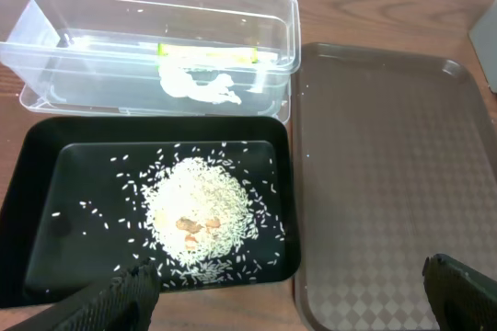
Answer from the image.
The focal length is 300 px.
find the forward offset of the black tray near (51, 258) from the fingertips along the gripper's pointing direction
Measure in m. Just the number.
0.147
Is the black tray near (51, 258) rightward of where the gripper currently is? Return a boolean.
False
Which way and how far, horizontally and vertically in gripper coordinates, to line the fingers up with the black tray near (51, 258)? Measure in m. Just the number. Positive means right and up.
[-0.231, -0.136]
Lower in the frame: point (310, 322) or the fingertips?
Point (310, 322)
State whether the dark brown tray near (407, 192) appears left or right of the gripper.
right
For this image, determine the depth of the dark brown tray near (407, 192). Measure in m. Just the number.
0.381
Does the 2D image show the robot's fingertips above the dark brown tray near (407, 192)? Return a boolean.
False
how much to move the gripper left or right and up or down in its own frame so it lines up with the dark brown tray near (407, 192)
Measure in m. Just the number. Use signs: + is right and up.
[0.150, -0.126]
